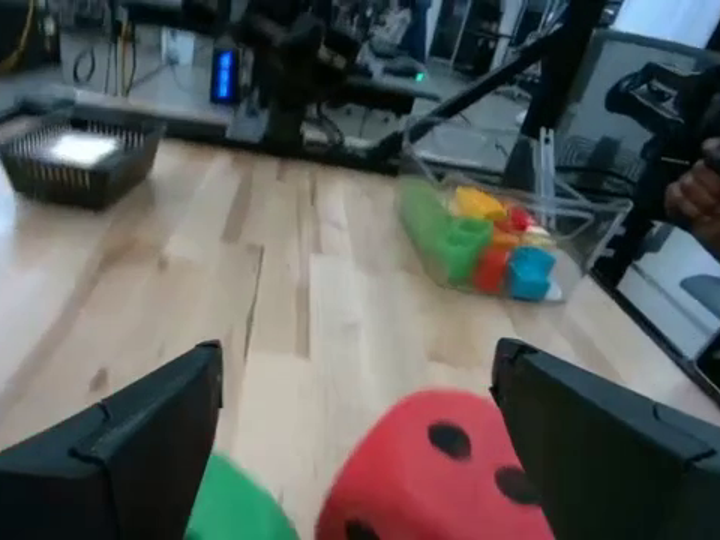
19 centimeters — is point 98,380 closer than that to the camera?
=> no
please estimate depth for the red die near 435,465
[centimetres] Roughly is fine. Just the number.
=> 18
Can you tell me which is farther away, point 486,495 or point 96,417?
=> point 486,495
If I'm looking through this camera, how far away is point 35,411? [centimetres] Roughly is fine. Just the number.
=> 25
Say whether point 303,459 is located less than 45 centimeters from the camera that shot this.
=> yes
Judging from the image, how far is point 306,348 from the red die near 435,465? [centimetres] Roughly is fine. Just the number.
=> 18
